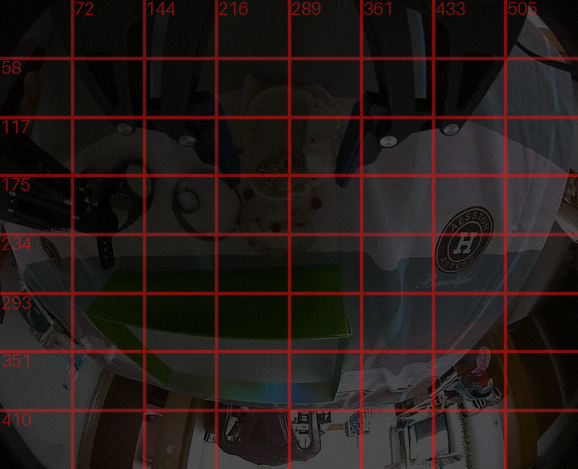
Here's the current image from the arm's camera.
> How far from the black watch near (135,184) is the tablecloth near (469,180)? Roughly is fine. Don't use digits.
Two hundred sixty-nine millimetres.
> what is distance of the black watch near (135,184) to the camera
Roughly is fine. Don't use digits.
One hundred thirty-three millimetres.
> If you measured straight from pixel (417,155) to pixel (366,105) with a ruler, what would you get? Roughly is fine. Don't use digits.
Ninety-nine millimetres.
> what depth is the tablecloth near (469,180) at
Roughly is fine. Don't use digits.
One hundred thirty-seven millimetres.
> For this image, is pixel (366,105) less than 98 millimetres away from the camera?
Yes.
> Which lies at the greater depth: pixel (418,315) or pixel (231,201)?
Pixel (418,315).
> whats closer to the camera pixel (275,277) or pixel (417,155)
Pixel (417,155).
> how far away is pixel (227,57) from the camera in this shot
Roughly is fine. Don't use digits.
One hundred one millimetres.
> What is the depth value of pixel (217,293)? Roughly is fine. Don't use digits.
One hundred seventy-seven millimetres.
